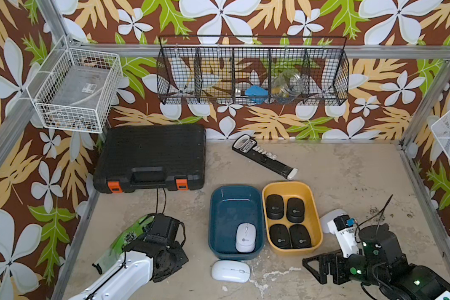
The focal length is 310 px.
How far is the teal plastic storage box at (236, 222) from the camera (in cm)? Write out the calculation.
Opposite edges: (236, 185), (236, 259)
Real size ≈ 23.0 cm
Size in the image = 259 - 185 = 74 px
Distance = focal length × real size / size in the image = 310 × 23.0 / 74 = 96.4 cm
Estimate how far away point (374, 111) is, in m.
1.16
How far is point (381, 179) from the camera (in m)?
1.13
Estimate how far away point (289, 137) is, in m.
1.26
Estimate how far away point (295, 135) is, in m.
1.25
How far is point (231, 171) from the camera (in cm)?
114.0
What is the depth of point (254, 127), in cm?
122.3
